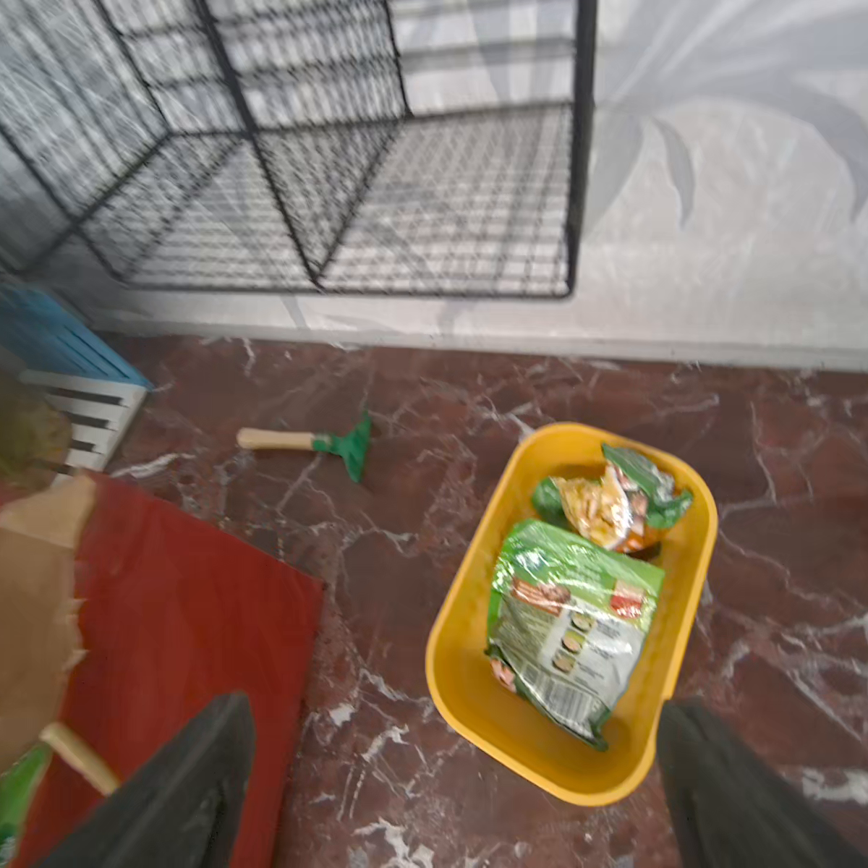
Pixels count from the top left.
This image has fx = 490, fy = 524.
The side of the gripper that the green packet at (575, 598) is on is the right.
Lining the jaws up with the shallow yellow plastic tub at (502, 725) requires a translation of 3.6 centimeters right and 25.1 centimeters down.
The axial distance from the jaws to the green packet at (575, 598) is 24.3 centimeters.
